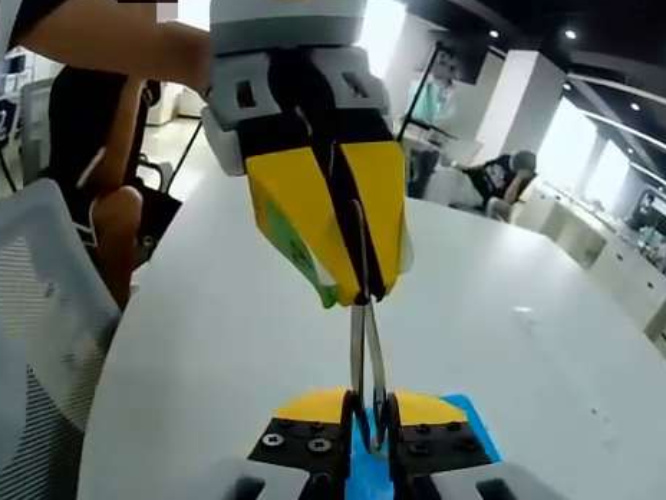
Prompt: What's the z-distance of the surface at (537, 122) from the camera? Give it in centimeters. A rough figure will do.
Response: Approximately 320 cm.

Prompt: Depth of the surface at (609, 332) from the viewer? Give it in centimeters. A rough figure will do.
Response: The surface at (609, 332) sits about 47 cm away.

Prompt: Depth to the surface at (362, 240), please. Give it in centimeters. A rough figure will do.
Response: Close to 8 cm.

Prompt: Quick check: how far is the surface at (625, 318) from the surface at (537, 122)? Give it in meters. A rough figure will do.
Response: approx 3.80 m

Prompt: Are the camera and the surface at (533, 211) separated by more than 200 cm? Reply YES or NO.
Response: YES

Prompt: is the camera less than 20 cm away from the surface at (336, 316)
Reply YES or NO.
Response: NO

